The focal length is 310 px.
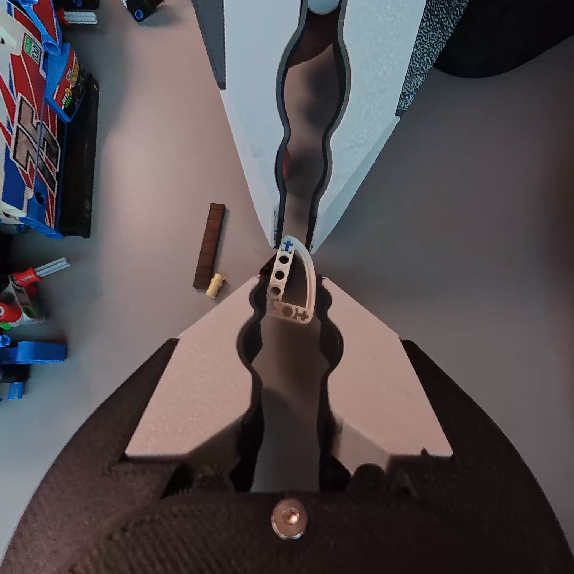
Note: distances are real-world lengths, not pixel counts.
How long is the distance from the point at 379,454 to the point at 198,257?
0.429ft

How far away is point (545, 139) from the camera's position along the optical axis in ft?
0.631

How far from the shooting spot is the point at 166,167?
0.180 m

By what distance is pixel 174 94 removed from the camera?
0.631ft

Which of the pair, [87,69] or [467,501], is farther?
[87,69]

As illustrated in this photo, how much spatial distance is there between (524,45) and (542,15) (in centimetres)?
1.6

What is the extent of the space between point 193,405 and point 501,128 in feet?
0.763

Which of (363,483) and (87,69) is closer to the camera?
(363,483)

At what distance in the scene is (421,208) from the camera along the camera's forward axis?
0.178 metres

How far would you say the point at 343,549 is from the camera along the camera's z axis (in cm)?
4.4

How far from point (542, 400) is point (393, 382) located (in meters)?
0.130

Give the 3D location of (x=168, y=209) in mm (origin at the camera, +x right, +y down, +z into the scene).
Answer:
(-65, -42, 173)

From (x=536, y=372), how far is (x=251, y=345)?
0.153 meters

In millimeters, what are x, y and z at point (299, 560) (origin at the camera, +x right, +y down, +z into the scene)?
(2, 41, 43)

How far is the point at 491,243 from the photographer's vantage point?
17.3cm

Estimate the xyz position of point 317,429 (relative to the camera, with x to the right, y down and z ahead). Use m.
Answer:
(0.015, 0.070, 0.143)

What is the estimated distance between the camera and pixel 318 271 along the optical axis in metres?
0.166

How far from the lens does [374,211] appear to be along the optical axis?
6.95 inches

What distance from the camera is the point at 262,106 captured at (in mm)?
117

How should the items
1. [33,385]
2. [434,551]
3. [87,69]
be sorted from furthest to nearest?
[87,69] > [33,385] > [434,551]

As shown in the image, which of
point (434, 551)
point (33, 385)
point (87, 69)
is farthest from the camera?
point (87, 69)

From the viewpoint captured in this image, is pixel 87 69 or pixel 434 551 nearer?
pixel 434 551
